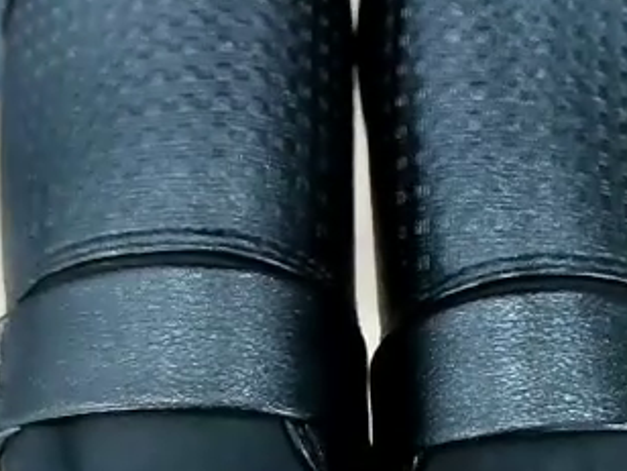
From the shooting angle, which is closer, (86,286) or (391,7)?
(86,286)

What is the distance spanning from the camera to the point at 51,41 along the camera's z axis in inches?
5.06

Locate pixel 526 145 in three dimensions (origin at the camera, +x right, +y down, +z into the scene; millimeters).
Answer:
(33, -15, 114)

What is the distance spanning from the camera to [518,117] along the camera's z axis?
11.5 centimetres

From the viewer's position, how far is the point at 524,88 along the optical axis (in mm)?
116

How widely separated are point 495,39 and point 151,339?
0.073 metres

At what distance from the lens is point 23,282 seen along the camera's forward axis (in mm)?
122

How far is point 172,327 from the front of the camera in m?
0.107

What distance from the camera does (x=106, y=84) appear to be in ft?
0.399

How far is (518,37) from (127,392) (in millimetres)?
84

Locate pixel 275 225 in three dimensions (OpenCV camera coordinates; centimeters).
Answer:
(-0.6, -0.2, 11.6)

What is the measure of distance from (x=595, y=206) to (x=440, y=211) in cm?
2.5

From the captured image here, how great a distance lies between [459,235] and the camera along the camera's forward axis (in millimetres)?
116

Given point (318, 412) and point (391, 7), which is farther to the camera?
point (391, 7)

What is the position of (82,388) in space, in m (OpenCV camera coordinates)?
(-0.035, 0.022, 0.105)

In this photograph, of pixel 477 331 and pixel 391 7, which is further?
pixel 391 7

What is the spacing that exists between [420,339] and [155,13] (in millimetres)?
71

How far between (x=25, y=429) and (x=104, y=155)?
0.149 ft

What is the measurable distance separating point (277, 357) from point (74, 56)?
65 mm

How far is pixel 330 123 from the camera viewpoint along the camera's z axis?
128mm

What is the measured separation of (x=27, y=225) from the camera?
0.123 metres
